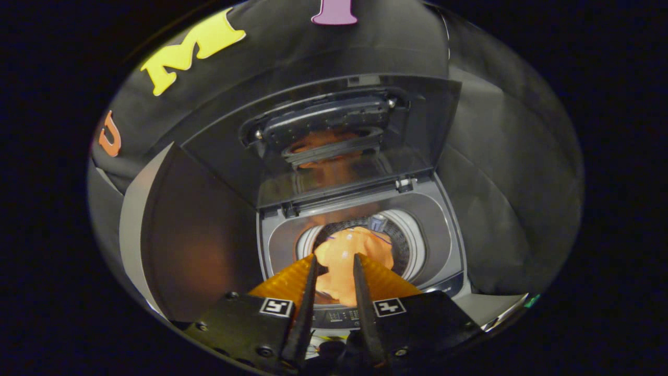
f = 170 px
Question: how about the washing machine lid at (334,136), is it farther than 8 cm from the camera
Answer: yes

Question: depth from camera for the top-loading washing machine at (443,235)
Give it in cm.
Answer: Around 26.4 cm.

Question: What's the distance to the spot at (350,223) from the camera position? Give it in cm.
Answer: Roughly 34.8 cm from the viewpoint.

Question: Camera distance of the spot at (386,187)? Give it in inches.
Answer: The spot at (386,187) sits about 12.3 in away.

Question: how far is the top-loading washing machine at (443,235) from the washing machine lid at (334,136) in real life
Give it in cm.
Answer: About 27.8 cm, straight-line.

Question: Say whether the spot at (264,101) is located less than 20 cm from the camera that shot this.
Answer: yes

